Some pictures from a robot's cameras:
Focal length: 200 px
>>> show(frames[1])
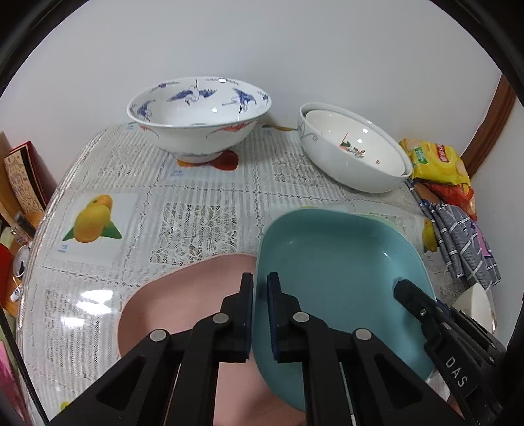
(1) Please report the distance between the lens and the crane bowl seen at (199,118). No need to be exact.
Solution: About 11 inches
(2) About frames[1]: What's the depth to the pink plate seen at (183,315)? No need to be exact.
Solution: About 5 inches
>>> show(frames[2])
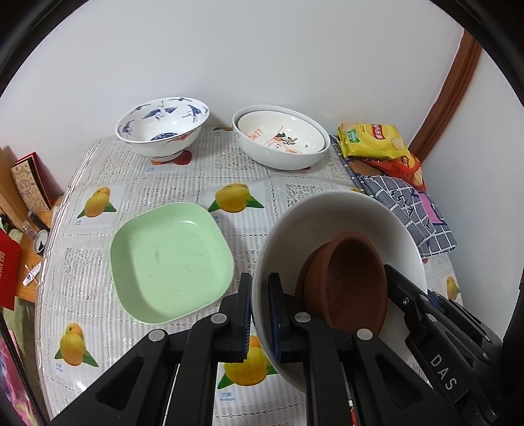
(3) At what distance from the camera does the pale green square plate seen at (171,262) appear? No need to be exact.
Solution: About 9 inches
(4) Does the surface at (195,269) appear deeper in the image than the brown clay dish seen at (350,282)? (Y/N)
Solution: Y
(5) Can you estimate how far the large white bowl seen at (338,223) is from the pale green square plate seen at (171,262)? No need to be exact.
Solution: About 8 inches
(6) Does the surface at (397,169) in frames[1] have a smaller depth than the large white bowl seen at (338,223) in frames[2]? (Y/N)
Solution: N
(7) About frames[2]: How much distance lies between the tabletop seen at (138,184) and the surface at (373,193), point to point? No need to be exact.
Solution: About 17 inches
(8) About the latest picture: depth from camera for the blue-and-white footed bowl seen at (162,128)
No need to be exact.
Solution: About 14 inches
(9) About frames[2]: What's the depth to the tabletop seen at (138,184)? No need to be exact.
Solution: About 12 inches
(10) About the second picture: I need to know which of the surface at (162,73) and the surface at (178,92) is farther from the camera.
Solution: The surface at (178,92)
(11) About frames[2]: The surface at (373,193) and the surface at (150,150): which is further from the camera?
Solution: The surface at (373,193)
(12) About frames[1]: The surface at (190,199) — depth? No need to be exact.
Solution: About 8 inches
